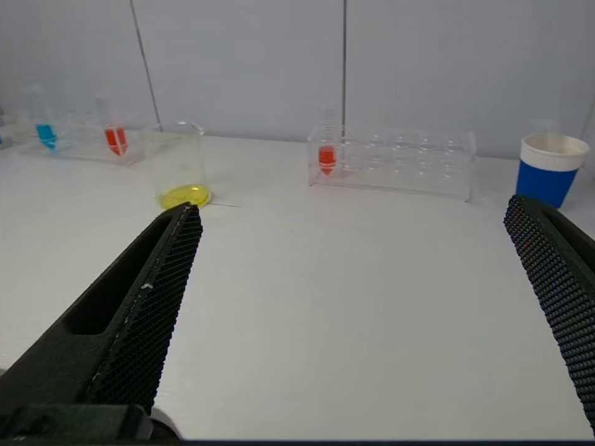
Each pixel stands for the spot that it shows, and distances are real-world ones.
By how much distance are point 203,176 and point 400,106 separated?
0.365 m

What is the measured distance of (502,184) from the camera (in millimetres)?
594

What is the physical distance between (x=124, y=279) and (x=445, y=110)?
693mm

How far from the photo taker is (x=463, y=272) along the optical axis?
423 millimetres

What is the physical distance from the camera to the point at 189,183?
560 millimetres

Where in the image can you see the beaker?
[180,171]

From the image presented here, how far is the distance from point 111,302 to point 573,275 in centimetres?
10.5

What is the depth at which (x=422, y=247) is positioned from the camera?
1.533 feet

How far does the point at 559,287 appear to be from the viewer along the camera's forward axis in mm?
93

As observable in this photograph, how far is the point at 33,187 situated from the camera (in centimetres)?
65.5

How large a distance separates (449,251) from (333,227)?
5.66 inches

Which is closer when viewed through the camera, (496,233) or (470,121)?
(496,233)

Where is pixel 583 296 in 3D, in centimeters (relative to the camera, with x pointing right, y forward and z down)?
(6.2, 8.4, 1.6)

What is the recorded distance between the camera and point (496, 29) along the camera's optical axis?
605 mm

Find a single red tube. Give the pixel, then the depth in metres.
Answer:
(326, 158), 0.605 metres

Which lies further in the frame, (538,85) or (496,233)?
(538,85)

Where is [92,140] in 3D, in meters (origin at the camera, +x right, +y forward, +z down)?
(-0.377, 0.765, -0.151)

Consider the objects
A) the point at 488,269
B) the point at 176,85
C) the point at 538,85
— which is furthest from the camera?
the point at 176,85

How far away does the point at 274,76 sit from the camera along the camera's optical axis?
29.38 inches
